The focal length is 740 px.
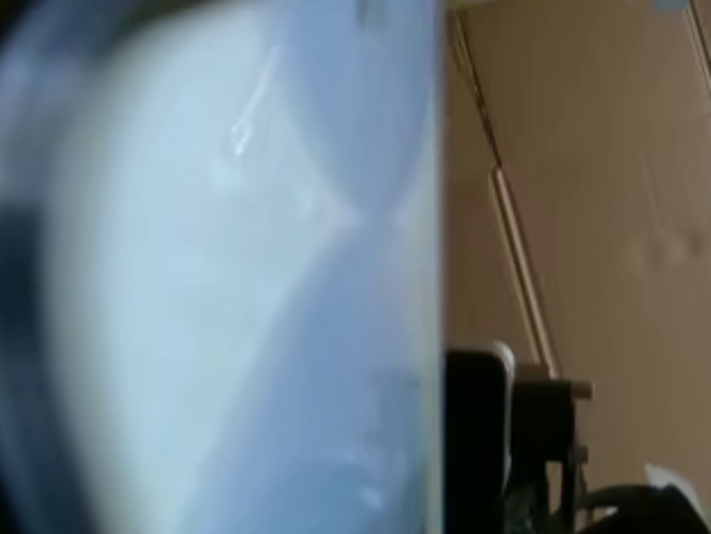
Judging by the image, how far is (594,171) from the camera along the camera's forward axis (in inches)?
36.66

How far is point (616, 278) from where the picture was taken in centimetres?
93.0

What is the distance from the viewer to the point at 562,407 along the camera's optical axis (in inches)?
7.75

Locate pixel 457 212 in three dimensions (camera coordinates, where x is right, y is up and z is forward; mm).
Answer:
(131, 69, 930)

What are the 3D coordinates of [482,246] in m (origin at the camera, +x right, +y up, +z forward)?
(0.163, 0.026, 0.929)

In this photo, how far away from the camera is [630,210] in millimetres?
931

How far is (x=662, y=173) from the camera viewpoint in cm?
93.1

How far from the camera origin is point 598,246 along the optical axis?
93.0 centimetres

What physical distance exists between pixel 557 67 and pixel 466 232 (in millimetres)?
246

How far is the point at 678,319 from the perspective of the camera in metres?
0.930

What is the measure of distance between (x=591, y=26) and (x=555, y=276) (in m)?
0.328

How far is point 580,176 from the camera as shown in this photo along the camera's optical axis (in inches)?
36.67

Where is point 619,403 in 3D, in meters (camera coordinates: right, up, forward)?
(0.343, -0.177, 0.929)

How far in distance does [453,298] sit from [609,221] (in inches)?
8.96

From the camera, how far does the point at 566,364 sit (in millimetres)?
930

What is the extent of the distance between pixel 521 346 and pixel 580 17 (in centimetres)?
43.3
